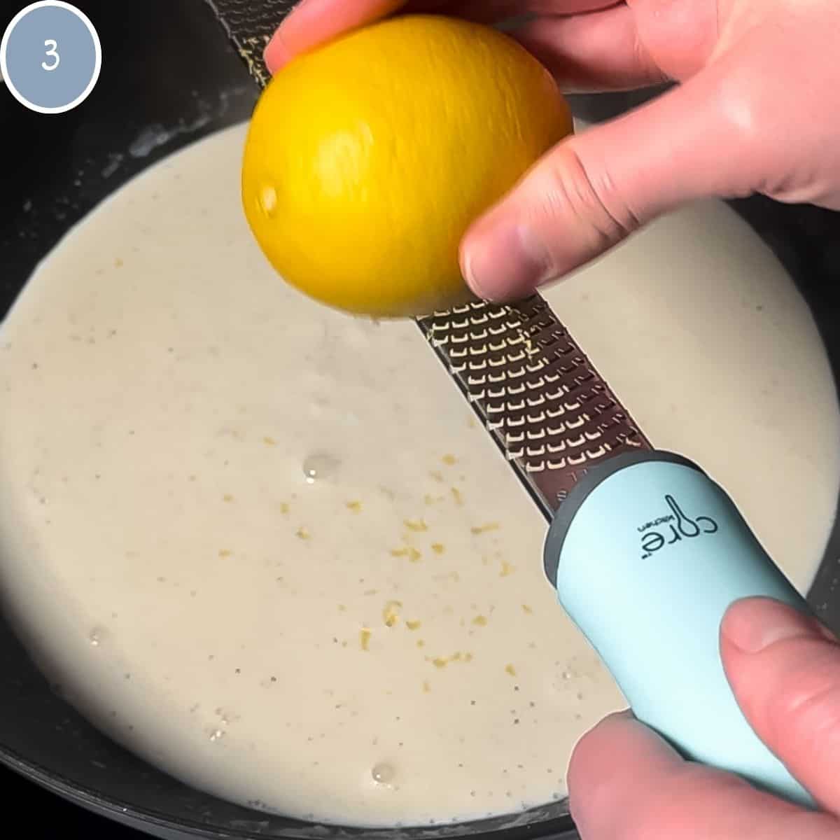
Query: Compute the depth of the lemon at (393, 159) in camera coordinates.
Options: 21.0 centimetres | 34.7 centimetres
Result: 34.7 centimetres
Query: What distance is there between the zester handle at (668, 600) and the lemon at (393, 159)?
Options: 6.7 centimetres | 10.9 centimetres
Result: 10.9 centimetres
Query: Depth estimate for the zester handle at (668, 600), please.
Options: 21.2 centimetres | 31.6 centimetres
Result: 31.6 centimetres
Query: Taking depth into account, what's the distance between pixel (551, 107) and pixel (101, 619)?
Options: 21.7 centimetres | 67.9 centimetres | 38.4 centimetres
Result: 21.7 centimetres
Query: So how far away from us is pixel (101, 619) in this picture?
Options: 25.0 centimetres | 12.7 centimetres | 6.5 centimetres | 49.1 centimetres
Result: 49.1 centimetres
Query: Estimate the distance from the camera to pixel (729, 475).
Options: 33.5 centimetres | 51.3 centimetres
Result: 51.3 centimetres
Query: Say the depth of pixel (834, 35).
Options: 19.1 centimetres | 60.3 centimetres | 33.9 centimetres
Result: 33.9 centimetres
Query: If you measured straight from pixel (834, 35) to pixel (729, 475) with a ruler, what would you get?
Options: 39.5 centimetres | 5.1 centimetres | 20.0 centimetres | 10.1 centimetres
Result: 20.0 centimetres
